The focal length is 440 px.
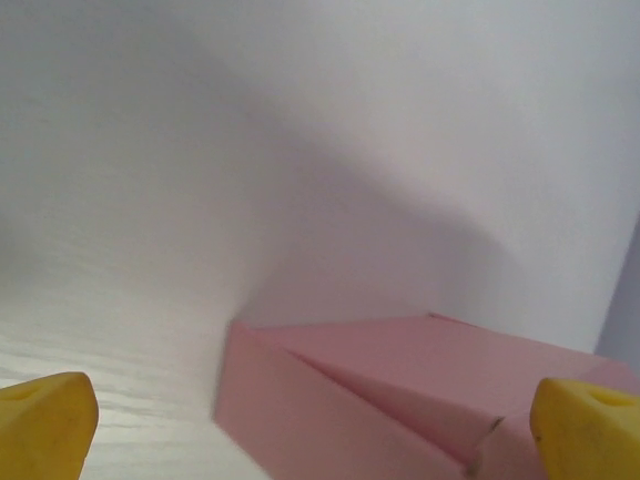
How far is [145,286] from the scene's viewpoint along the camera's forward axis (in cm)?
13.7

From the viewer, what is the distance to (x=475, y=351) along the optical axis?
0.576 ft

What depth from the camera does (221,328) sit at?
0.162m

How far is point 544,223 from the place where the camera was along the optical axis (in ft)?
1.236

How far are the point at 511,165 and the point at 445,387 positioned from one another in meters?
0.232

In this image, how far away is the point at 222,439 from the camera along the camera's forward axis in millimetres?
173

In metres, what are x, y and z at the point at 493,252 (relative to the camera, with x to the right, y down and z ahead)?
(0.126, 0.009, 0.317)

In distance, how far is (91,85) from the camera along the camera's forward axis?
11.5cm

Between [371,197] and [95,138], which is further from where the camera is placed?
[371,197]

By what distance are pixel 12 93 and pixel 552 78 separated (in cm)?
34.4

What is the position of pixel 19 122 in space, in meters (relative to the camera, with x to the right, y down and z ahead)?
(-0.075, -0.029, 0.106)

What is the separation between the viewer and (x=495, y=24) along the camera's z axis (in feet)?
0.829

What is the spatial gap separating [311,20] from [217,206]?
0.078 m

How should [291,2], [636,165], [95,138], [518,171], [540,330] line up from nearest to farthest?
1. [95,138]
2. [291,2]
3. [518,171]
4. [540,330]
5. [636,165]

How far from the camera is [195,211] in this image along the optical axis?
0.145 metres

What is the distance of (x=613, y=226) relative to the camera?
54.9 cm

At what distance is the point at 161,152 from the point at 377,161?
0.106 metres

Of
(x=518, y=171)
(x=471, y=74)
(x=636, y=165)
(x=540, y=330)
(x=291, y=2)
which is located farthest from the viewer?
(x=636, y=165)

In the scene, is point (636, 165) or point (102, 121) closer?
point (102, 121)

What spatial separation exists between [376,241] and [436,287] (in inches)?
2.91

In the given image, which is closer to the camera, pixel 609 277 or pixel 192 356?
pixel 192 356

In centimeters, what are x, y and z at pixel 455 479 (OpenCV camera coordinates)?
(3.1, 5.5, 10.1)

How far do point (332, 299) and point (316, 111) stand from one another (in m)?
0.085
